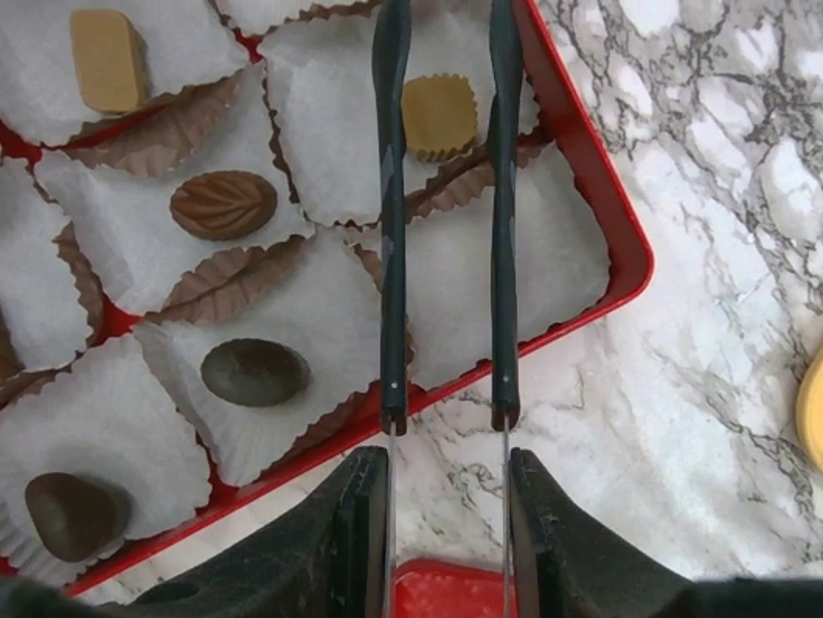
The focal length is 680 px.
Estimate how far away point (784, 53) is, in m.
0.255
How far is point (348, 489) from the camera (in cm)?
11.3
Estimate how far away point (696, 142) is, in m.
0.257
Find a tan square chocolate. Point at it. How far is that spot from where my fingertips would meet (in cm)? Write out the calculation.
Where the fingertips would meet: pixel (449, 462), depth ≈ 14.9 cm
Tan square chocolate: pixel (440, 117), depth ≈ 22.9 cm
Forward = object depth - fingertip depth = 22.9 - 14.9 = 8.0 cm
Right of the fingertips ≈ -0.6 cm
Down from the fingertips ≈ -10.7 cm
Total distance = √(forward² + right² + down²) = √(8.0² + (-0.6)² + (-10.7)²) = 13.4 cm
